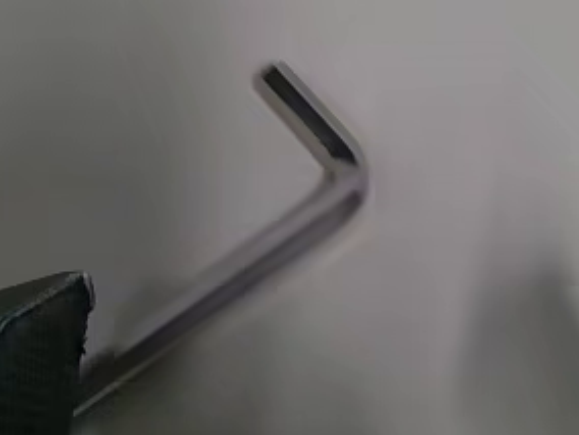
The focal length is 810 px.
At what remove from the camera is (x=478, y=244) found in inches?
4.78

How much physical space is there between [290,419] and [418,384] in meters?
0.019

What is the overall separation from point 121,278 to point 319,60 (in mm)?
49

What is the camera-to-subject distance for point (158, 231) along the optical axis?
0.378 ft

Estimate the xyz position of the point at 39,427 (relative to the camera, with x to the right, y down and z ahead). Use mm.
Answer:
(-26, 22, 80)

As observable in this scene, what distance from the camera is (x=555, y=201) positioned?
0.126 meters

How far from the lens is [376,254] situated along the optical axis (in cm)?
11.9

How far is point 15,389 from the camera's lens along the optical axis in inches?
2.91

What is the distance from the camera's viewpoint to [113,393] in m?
0.104

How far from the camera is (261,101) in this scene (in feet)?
0.418

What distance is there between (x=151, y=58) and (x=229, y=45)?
0.013 meters

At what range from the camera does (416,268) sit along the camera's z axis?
0.390ft

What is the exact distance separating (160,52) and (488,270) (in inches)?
2.42

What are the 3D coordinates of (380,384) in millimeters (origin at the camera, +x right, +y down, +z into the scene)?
(12, 23, 111)

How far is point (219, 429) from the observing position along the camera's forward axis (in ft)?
0.344

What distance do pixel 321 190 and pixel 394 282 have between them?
0.057 ft

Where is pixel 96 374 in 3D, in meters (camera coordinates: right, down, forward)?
(-0.026, 0.021, 0.105)

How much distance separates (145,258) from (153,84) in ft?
0.099
